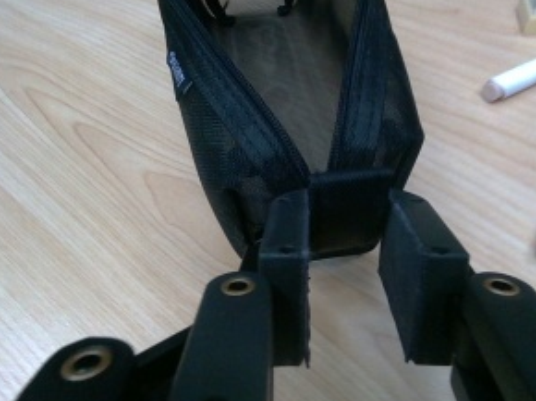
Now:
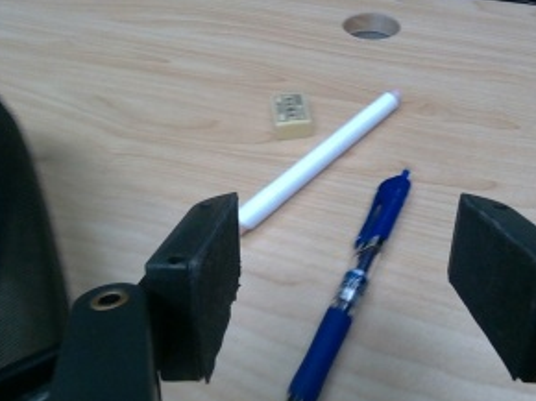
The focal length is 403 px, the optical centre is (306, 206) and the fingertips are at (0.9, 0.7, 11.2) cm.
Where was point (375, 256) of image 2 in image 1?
out of view
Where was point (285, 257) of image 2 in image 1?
out of view
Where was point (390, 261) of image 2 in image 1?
out of view
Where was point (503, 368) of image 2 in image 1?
out of view
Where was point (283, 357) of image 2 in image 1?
out of view
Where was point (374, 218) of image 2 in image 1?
out of view
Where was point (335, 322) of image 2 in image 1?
out of view
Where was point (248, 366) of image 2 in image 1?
[506, 199]
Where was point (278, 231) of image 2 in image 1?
[527, 106]
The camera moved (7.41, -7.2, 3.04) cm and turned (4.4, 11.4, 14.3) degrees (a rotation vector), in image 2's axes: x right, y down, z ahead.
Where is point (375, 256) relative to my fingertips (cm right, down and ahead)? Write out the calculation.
Same point in image 1: out of view, so can't triangulate
Depth by eye ≈ 19.0 cm
Right of the camera = (x - centre x) · depth / focal length = (375 - 306) · 19.0 / 403 = 3.3 cm
Down from the camera = (y - centre y) · depth / focal length = (256 - 206) · 19.0 / 403 = 2.4 cm
From the fingertips = (right, down, depth) - fingertips = (3.3, 2.4, 19.0) - (0.9, 0.7, 11.2) = (2.4, 1.7, 7.8) cm
Between the fingers? no
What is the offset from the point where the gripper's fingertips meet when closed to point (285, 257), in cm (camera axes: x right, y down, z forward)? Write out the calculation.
Same point in image 1: out of view, so can't triangulate
Depth by eye ≈ 19.7 cm
Right of the camera = (x - centre x) · depth / focal length = (285 - 306) · 19.7 / 403 = -1.0 cm
Down from the camera = (y - centre y) · depth / focal length = (257 - 206) · 19.7 / 403 = 2.5 cm
From the fingertips = (right, down, depth) - fingertips = (-1.0, 2.5, 19.7) - (0.9, 0.7, 11.2) = (-1.9, 1.8, 8.5) cm
Between the fingers? no
